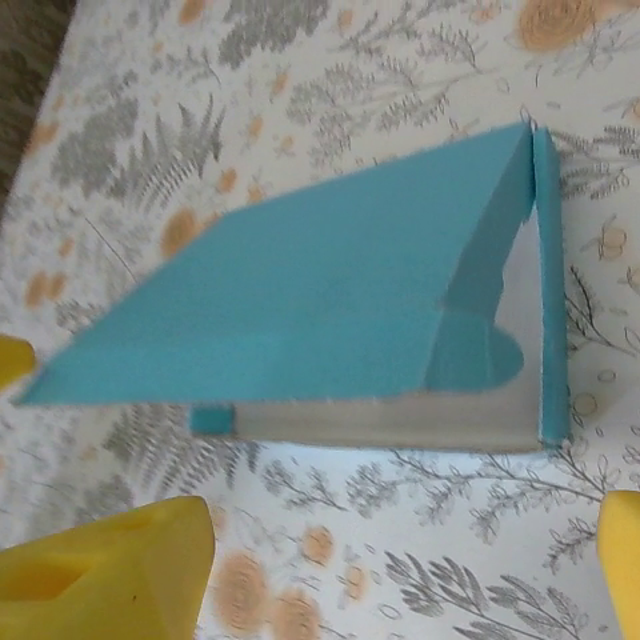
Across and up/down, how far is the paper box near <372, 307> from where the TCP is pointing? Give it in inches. 0.3 inches to the left, then 0.6 inches up
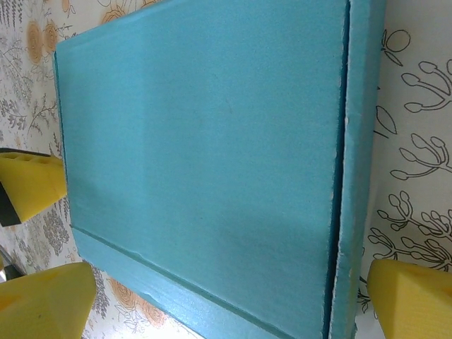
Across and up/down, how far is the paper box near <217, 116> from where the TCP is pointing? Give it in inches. 0.2 inches to the left, then 1.8 inches up
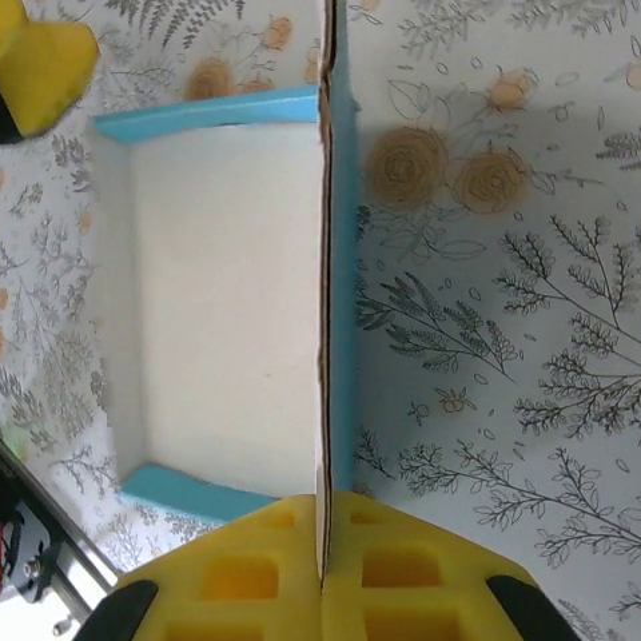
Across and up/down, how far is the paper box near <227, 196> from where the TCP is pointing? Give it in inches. 1.6 inches to the left, then 0.7 inches up
